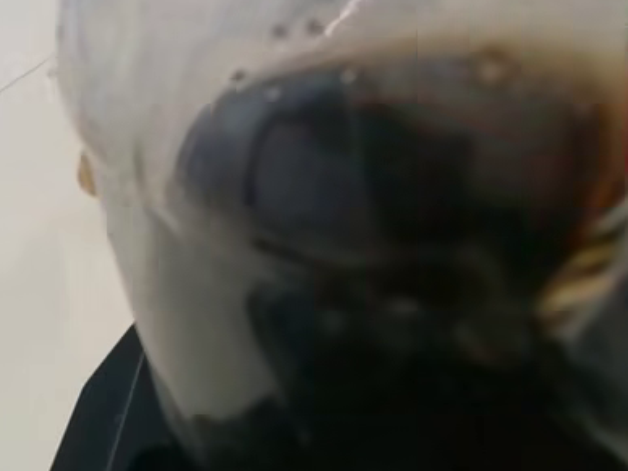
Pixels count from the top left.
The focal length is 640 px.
How much is the distance from pixel (144, 458) to pixel (78, 463) (cm)? 0.6 cm
What is the depth value of pixel (12, 72) (cm)? 27.9 cm
What is the distance between the camera and pixel (144, 458) (cm)? 6.6 cm
Tell me the distance between pixel (12, 72) and pixel (86, 423). (in cm) 25.6 cm
How far away does pixel (86, 423) sit from the point where this was shot (cm)? 6.8 cm
Find the distance between pixel (78, 463) and the camera. (in cm) 6.4 cm
